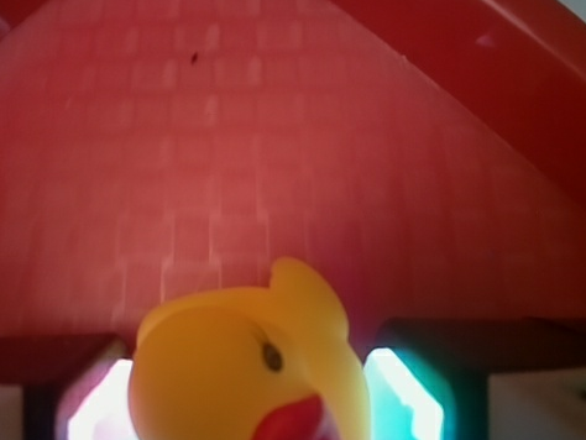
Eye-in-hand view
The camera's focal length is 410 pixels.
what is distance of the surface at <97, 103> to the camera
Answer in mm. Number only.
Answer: 74
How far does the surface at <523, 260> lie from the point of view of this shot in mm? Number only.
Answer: 76
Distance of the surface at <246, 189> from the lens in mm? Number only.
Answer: 74
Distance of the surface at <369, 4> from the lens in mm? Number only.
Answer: 79
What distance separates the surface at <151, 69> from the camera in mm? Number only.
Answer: 76
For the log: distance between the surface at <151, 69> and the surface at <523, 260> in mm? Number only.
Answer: 78
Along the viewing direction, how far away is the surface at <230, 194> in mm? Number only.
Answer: 73
